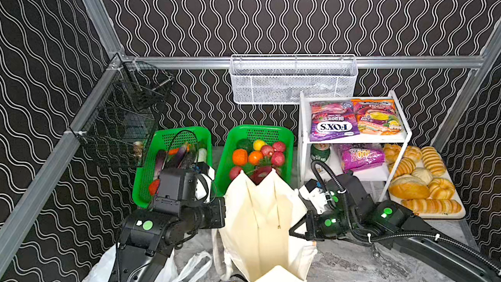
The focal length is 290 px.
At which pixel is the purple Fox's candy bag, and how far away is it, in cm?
(327, 119), 79.4 cm
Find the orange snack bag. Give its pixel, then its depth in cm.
(380, 117), 79.5 cm
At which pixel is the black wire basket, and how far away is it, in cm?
(119, 127), 95.3 cm
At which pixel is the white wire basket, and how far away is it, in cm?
(266, 79), 103.7 cm
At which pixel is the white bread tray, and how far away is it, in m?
(459, 216), 1.013 m
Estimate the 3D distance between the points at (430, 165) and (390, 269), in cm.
46.9
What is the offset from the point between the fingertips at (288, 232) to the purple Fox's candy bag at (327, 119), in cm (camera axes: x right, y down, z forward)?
11.0, -29.8, 7.5
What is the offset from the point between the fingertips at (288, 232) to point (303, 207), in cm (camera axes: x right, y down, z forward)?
3.7, -6.5, -0.9
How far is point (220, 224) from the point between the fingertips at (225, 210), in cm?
11.0
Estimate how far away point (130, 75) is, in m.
0.965
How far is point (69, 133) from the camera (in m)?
0.705
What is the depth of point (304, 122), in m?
0.800
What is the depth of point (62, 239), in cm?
70.1
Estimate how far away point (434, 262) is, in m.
0.488
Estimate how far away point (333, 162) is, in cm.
96.2
